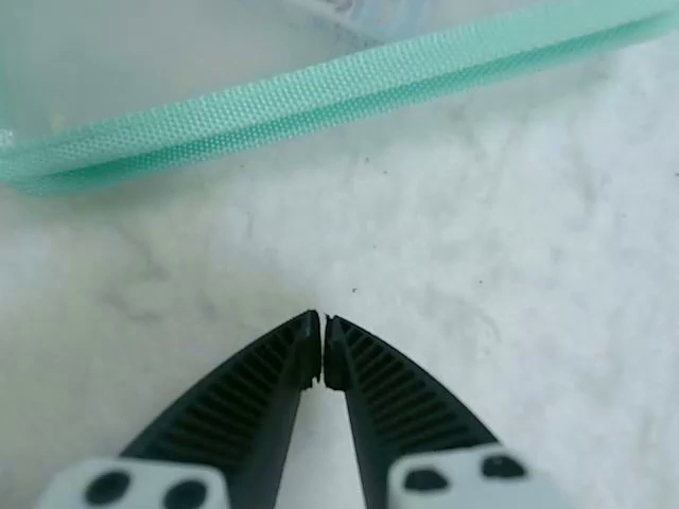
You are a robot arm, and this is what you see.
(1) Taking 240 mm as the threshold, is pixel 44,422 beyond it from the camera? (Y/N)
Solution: N
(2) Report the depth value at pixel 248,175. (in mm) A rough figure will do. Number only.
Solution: 169
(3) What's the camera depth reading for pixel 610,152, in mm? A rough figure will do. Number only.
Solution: 189
